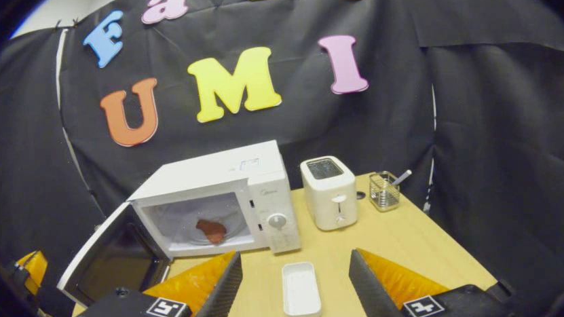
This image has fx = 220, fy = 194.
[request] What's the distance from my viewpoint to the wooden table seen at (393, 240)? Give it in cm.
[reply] It's 47.8 centimetres away.
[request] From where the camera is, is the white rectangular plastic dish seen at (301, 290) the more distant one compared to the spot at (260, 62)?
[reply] Nope
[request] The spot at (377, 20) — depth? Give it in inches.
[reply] Approximately 28.8 inches.
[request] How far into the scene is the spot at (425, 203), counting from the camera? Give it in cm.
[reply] That's 101.9 centimetres.
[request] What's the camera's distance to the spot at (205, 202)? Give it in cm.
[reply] Estimated at 68.6 centimetres.
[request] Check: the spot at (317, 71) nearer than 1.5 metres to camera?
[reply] Yep
